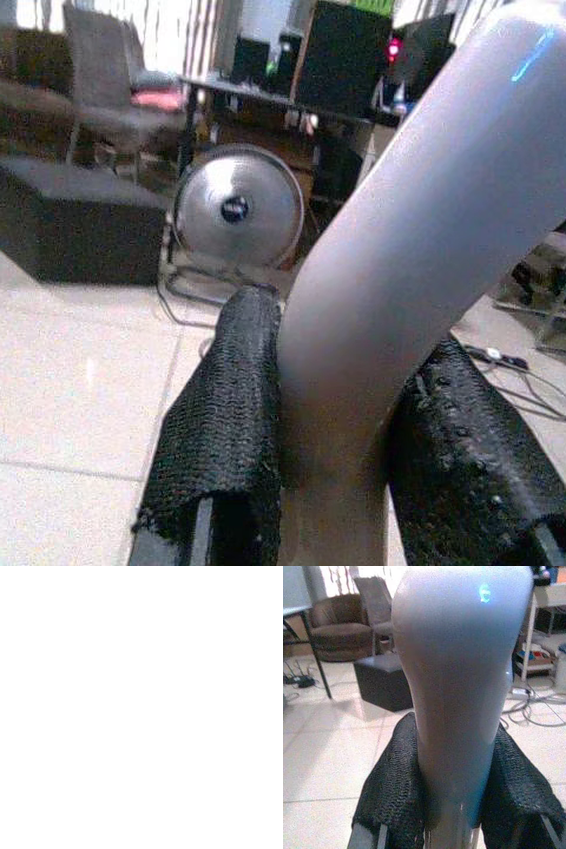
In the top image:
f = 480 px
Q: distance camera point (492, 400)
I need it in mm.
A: 62 mm
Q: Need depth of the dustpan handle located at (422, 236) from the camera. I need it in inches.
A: 2.4 in
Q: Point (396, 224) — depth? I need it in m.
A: 0.062 m
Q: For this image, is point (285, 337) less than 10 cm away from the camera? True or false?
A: true
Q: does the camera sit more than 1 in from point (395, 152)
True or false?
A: true
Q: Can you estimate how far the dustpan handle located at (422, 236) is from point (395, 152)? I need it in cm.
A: 1.3 cm
